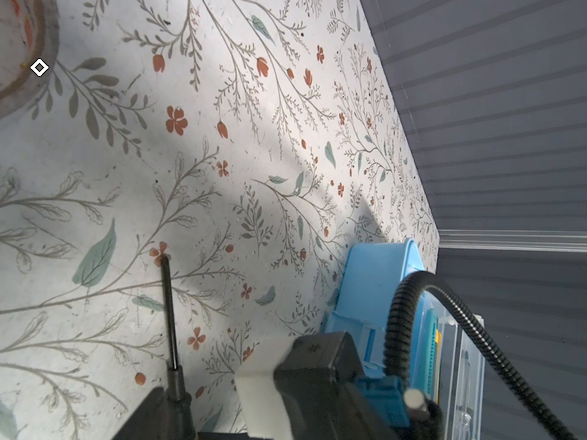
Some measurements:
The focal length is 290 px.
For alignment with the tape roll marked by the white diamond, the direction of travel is left.
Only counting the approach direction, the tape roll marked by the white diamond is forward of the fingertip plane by 6.5cm.
